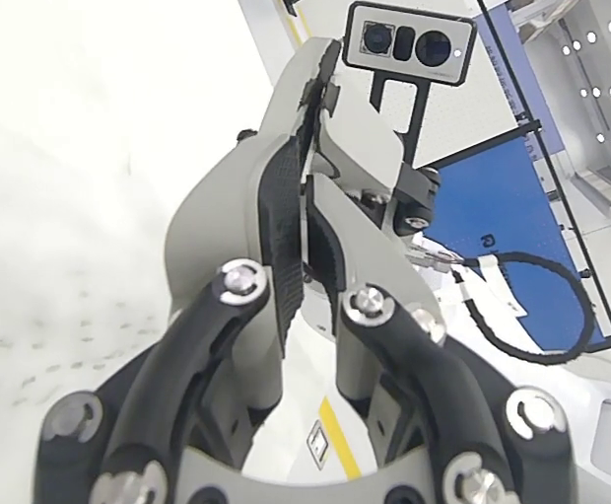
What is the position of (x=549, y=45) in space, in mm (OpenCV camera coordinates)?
(3313, -2761, 5904)

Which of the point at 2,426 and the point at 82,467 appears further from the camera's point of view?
the point at 2,426

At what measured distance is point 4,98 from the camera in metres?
0.275

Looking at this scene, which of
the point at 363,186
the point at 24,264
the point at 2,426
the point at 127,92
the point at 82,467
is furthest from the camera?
the point at 127,92

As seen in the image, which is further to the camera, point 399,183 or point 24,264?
point 24,264

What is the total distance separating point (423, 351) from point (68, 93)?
329mm

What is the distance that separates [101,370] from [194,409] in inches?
9.95

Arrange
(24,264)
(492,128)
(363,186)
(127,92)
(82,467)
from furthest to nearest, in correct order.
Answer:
1. (492,128)
2. (127,92)
3. (24,264)
4. (363,186)
5. (82,467)

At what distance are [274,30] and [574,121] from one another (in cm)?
536.0

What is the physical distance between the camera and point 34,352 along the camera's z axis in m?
0.261

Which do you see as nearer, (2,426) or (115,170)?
(2,426)

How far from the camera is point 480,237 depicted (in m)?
2.953

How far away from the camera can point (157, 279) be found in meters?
0.357

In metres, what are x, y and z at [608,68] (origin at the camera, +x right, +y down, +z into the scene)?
(3.997, -2.377, 5.712)

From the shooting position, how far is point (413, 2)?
254.1cm

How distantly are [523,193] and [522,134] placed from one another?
35.8 centimetres

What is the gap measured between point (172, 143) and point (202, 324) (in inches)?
14.45

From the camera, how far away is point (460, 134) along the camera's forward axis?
2.775 m

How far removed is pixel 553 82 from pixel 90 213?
7.089 metres

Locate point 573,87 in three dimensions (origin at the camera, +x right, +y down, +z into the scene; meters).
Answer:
(3.633, -2.200, 5.966)

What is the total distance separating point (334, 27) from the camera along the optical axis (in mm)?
2740

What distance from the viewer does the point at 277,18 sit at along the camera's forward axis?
2544mm

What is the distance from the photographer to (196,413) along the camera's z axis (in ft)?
0.236
